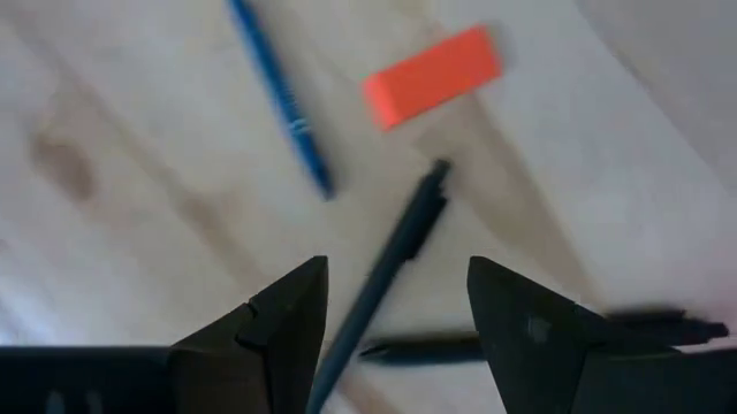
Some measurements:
At what distance from the camera does the slim dark pen near (386, 270) appear, in cm?
Answer: 15.2
Can you tell how far the orange eraser near (434, 76) is from the camera, in cm?
Answer: 14.6
So how far away from us is the point at (257, 251) in this picture, in cm?
Answer: 16.0
Depth of the point at (328, 368) from the viewer, in cm?
Answer: 15.7
Report the depth value at the point at (622, 254). Report lengths in cm.
Answer: 15.0
What's the camera depth reading for the point at (570, 236), in cm?
Answer: 15.1
